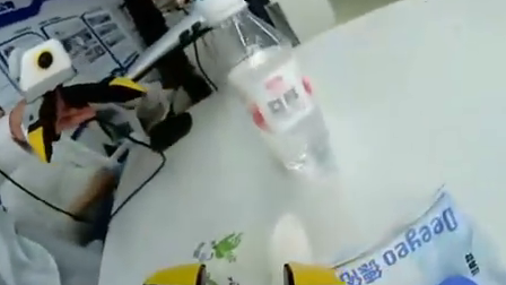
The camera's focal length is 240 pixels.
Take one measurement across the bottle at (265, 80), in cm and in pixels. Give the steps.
Physical span: about 4.9 cm
Edges: (238, 94), (298, 64)
Span in pixels = sqrt((298 - 238)^2 + (94 - 64)^2) = 67 px
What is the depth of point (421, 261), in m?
0.109
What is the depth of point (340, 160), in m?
0.215
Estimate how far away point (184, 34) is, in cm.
34.4
